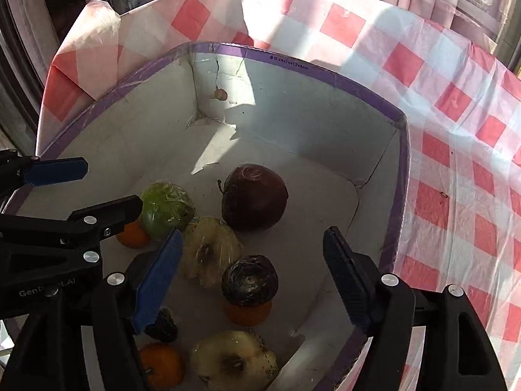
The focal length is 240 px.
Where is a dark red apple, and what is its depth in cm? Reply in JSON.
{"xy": [254, 197], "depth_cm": 19.8}
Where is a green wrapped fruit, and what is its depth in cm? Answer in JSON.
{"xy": [166, 209], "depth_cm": 20.7}
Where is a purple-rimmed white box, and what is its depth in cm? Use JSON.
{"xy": [290, 60], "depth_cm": 21.3}
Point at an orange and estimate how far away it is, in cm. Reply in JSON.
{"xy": [247, 312], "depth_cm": 16.7}
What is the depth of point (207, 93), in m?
0.295
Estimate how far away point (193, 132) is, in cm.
31.5
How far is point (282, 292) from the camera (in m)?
0.202
